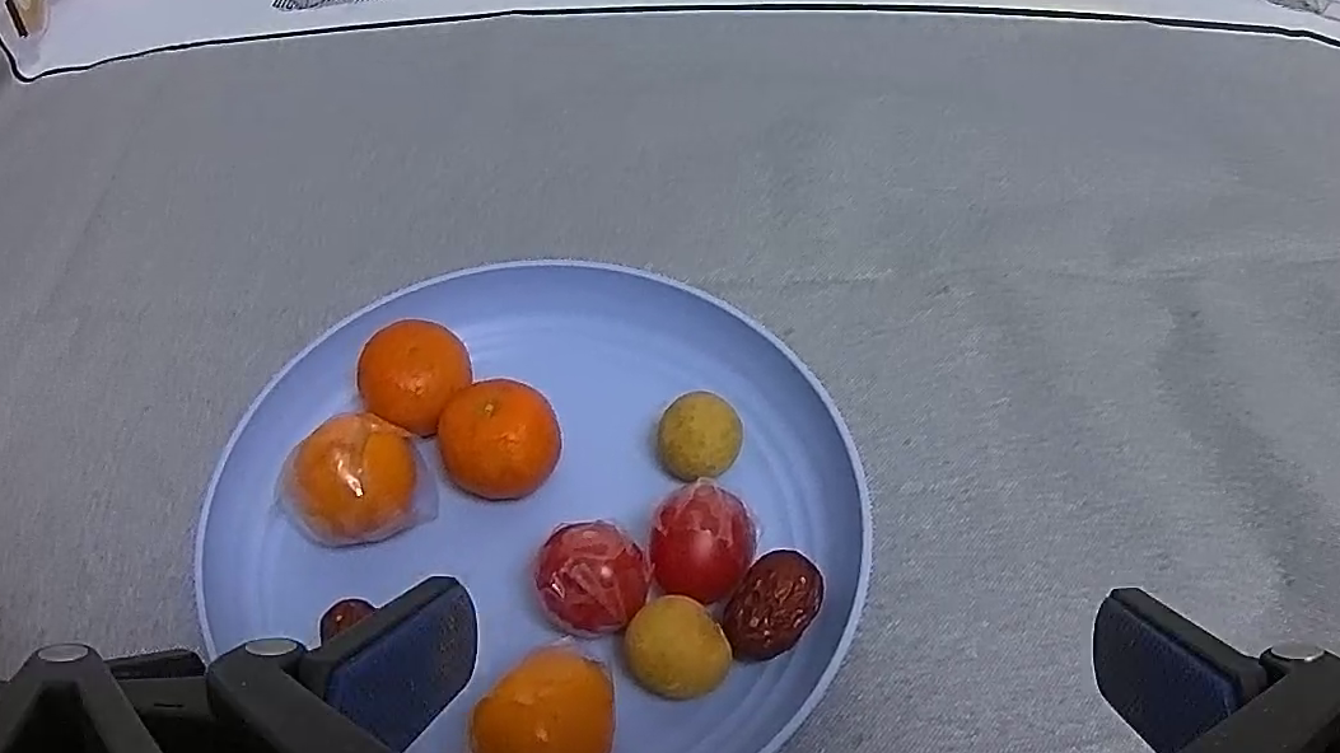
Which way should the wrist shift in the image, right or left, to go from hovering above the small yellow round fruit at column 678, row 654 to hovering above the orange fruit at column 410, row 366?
left

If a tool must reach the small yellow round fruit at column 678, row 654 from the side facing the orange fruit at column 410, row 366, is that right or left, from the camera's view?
left

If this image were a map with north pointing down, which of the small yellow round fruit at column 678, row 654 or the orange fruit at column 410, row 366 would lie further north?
the small yellow round fruit

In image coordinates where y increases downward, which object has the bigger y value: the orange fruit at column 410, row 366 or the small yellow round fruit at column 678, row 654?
the small yellow round fruit

